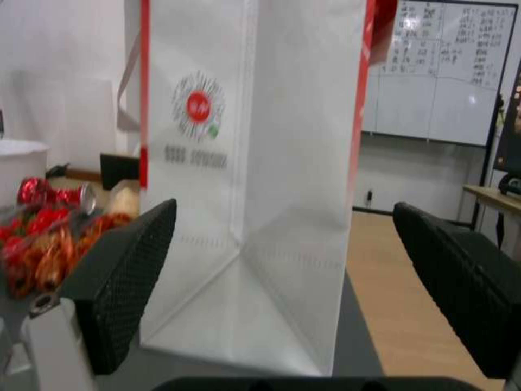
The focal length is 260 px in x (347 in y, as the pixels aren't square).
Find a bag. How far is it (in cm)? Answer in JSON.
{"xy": [244, 190], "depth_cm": 23.9}
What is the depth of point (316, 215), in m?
0.227
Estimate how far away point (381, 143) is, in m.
2.769
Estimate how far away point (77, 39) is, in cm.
78.0
